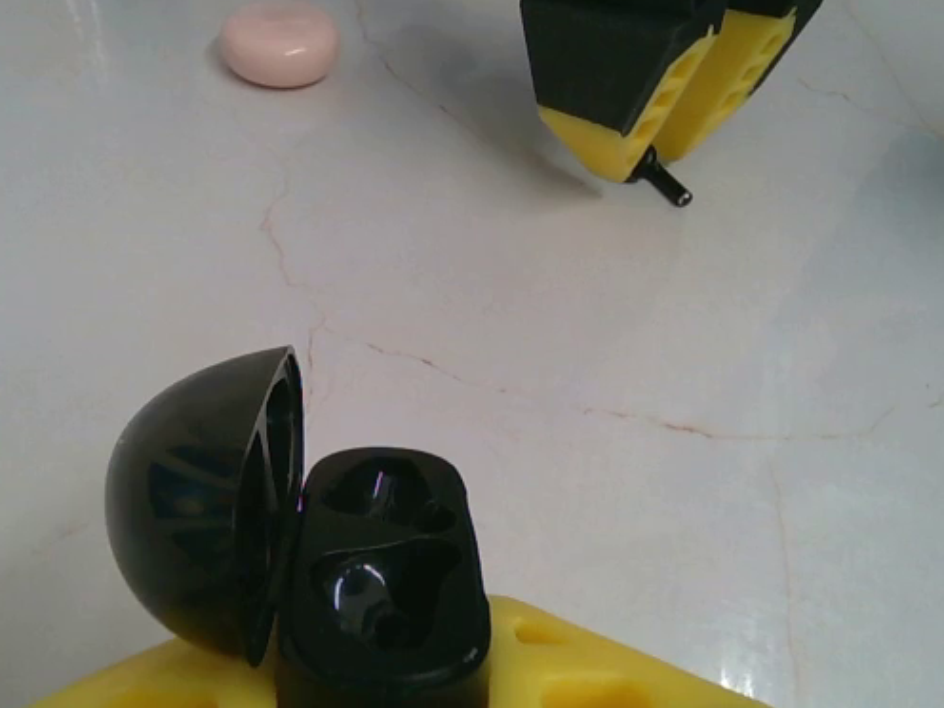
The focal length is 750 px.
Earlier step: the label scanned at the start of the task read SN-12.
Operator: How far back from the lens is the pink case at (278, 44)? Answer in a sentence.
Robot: In camera coordinates, the pink case at (278, 44) has a depth of 0.298 m.
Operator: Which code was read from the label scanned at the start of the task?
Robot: The label read SN-12.
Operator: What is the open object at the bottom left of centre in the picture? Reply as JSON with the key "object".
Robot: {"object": "black earbud charging case"}
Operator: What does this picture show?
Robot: A yellow gripper at the bottom holds an open, empty black earbud case over a pale veined surface, while another black-and-yellow gripper at the top holds a small black item and a glossy pink rounded object sits at the upper left.
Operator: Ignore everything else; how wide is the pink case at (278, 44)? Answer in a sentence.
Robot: Edge to edge, the pink case at (278, 44) spans 0.050 m.
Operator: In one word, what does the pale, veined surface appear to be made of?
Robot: Marble
